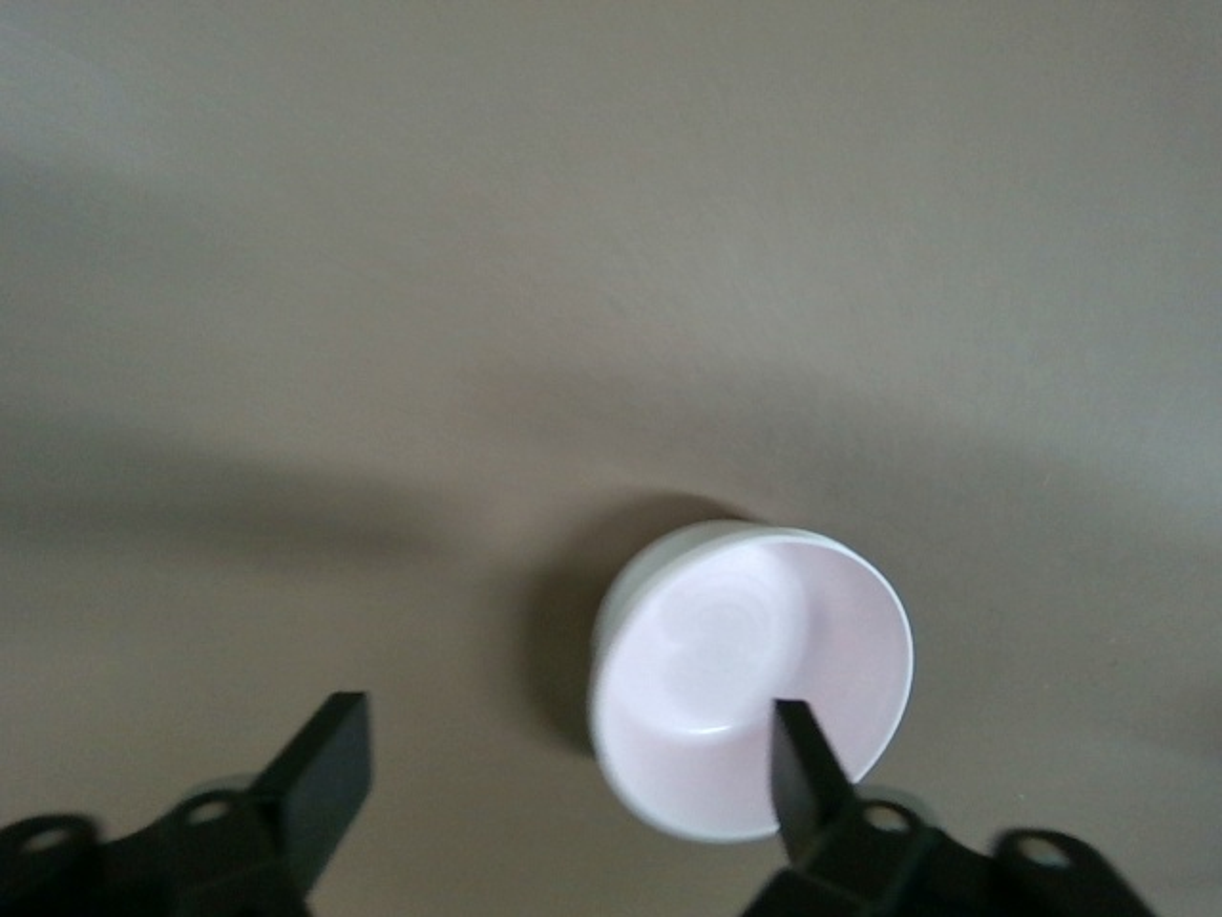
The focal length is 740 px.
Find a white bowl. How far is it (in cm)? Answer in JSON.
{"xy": [732, 616], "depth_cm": 28.0}
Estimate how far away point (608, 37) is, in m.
0.247
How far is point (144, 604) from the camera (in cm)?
25.6
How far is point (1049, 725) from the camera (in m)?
0.353
